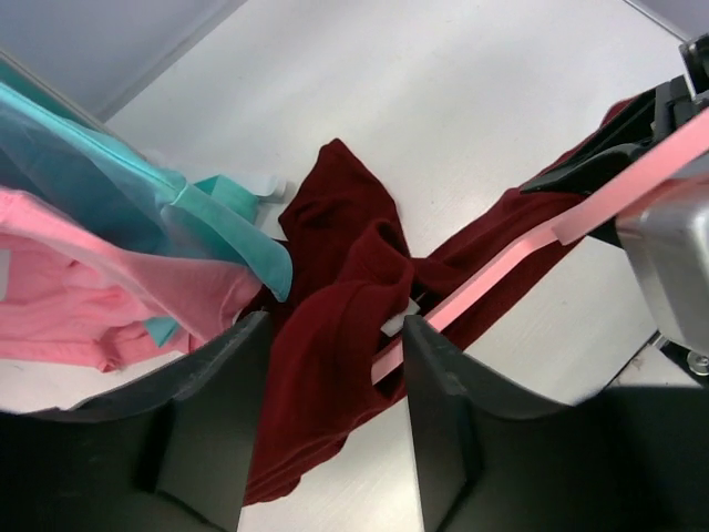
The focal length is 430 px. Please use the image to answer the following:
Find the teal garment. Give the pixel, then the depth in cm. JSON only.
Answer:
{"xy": [166, 211], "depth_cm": 29.4}

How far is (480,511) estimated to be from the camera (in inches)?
2.56

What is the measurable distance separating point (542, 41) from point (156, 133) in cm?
53.7

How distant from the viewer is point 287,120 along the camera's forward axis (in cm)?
58.0

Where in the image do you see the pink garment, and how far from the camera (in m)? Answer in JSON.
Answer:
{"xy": [90, 299], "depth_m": 0.501}

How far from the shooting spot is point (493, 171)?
0.543 metres

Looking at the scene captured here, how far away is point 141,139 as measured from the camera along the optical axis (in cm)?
59.3

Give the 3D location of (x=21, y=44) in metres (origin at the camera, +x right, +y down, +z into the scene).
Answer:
(-0.375, -0.259, 0.489)

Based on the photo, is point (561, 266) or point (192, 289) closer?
point (192, 289)

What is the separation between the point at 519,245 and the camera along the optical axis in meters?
0.183

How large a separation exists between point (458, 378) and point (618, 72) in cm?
63.7

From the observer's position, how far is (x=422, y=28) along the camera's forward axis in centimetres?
59.2

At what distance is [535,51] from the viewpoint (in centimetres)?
57.2

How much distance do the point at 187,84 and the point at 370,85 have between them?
257 millimetres

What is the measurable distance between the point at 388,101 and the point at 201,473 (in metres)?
0.566

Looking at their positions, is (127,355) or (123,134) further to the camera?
(123,134)

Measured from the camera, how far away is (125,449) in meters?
0.054

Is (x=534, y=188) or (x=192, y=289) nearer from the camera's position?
(x=534, y=188)

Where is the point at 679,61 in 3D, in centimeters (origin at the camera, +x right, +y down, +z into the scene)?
(42.5, -27.2, 55.3)
